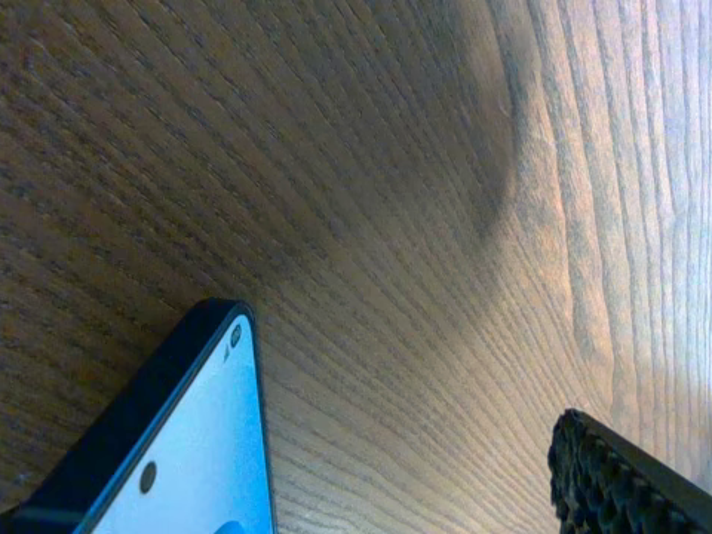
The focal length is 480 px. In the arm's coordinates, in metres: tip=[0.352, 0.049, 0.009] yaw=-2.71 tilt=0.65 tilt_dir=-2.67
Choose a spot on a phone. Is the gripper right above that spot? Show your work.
Phone: at (162, 472)
Where the gripper would land: (313, 377)
Error right in the image ≈ -0.037 m
Error up in the image ≈ 0.015 m (measured in the arm's xy plane; from this camera angle, the point appears below the landing spot)
Image right, in the arm's axes = (cos(yaw), sin(yaw)) = (cos(-2.71), sin(-2.71)) = (-0.908, -0.418)
Image up, in the arm's axes = (-sin(yaw), cos(yaw)) = (0.418, -0.908)
Move = error right * image right + error up * image up = -0.037 * (-0.908, -0.418) + 0.015 * (0.418, -0.908) = (0.040, 0.002) m
New position = tip + move = (0.352, 0.049) + (0.040, 0.002) = (0.392, 0.051) m
Distance to move = sqrt(0.040^2 + 0.002^2) = 0.040 m
Lined up (within 0.02 m)? 0.040 >= 0.02, so no
